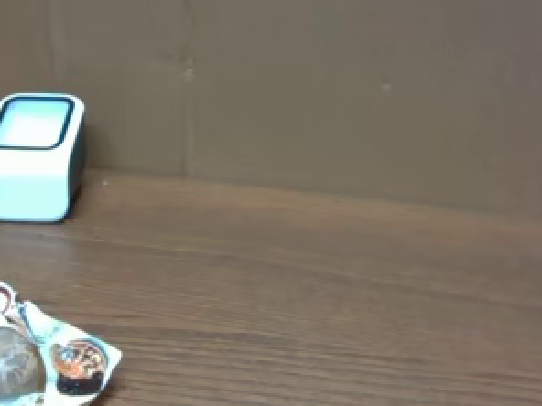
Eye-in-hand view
Give me the depth of the point at (497, 50). Answer: 558 mm
Figure out the depth difference between the point at (271, 116) and the closer point at (478, 361) Answer: 206 mm
I'd like the distance from the camera to the point at (427, 258). Answer: 522 mm
